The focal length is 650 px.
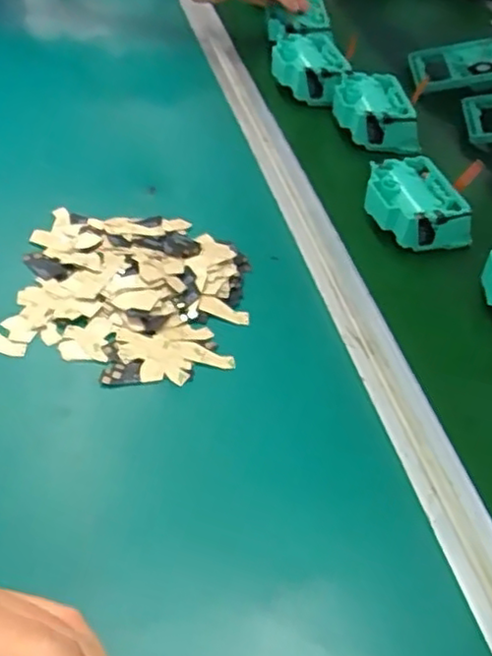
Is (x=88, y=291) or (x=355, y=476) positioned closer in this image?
(x=355, y=476)

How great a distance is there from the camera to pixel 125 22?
73.0 cm

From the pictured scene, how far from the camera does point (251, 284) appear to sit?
47.0 centimetres

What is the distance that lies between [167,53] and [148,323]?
38.6 centimetres

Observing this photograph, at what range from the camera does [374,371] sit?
0.422 metres

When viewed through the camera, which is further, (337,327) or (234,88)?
(234,88)

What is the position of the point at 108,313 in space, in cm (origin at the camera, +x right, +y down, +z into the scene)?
(-8.8, -0.9, 42.5)

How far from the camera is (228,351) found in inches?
16.68

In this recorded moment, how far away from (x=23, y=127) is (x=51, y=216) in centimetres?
15.9

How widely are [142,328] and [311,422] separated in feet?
0.407

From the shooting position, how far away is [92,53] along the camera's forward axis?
0.689m

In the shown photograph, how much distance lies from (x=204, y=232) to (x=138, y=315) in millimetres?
106

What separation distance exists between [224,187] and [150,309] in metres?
0.162

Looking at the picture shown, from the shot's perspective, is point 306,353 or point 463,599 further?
point 306,353

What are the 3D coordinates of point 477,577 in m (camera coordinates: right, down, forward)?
(0.123, 0.133, 0.331)

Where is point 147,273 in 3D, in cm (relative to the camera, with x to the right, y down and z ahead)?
(-6.6, -3.6, 44.4)

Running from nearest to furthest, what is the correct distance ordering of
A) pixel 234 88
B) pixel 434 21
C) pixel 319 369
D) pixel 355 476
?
pixel 355 476 → pixel 319 369 → pixel 234 88 → pixel 434 21

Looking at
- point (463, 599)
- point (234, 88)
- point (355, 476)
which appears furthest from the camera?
point (234, 88)

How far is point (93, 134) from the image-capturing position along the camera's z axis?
0.604m

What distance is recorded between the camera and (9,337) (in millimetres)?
414

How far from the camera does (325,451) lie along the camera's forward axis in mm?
380

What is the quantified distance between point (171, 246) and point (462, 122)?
1.201 feet

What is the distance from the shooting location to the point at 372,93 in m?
0.629
